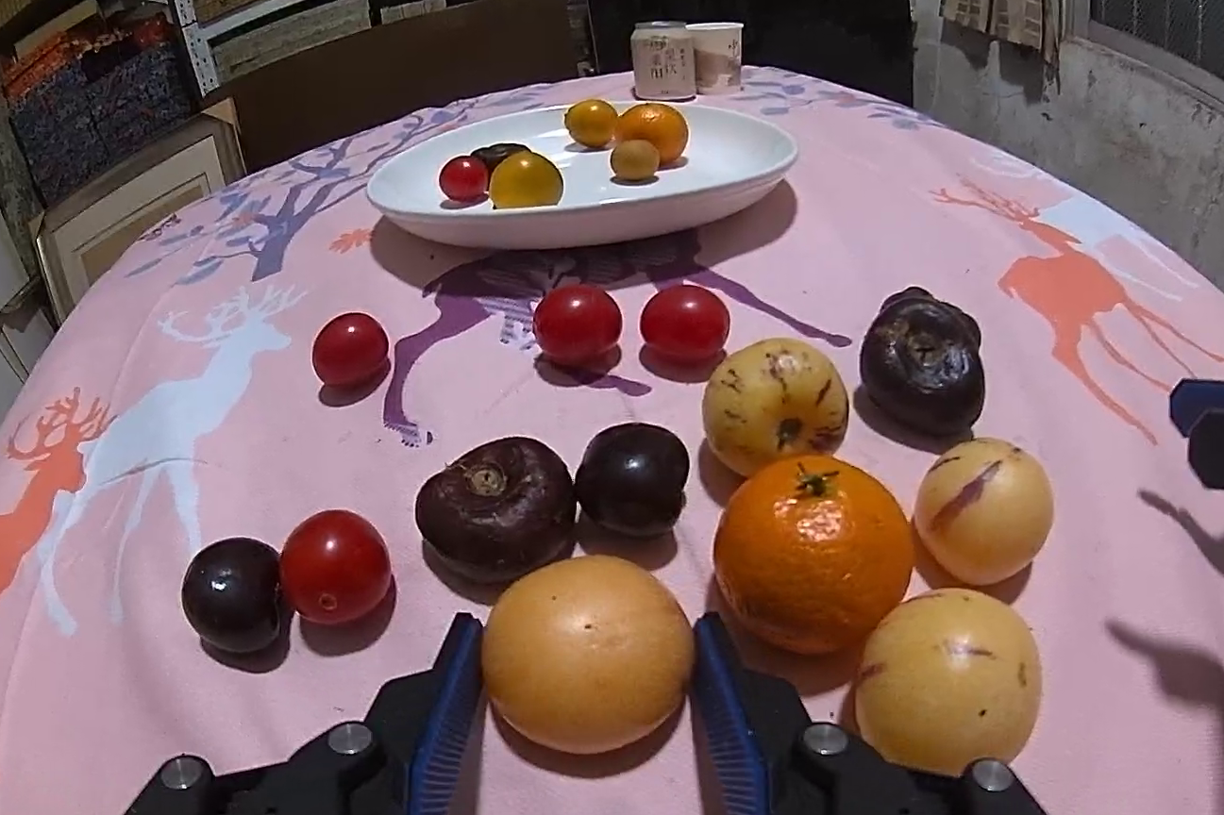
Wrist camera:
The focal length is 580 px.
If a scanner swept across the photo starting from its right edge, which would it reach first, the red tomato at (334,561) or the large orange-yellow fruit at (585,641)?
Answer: the large orange-yellow fruit
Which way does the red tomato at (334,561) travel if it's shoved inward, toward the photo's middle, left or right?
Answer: right
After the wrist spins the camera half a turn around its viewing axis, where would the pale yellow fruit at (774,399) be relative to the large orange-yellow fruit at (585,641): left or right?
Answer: left
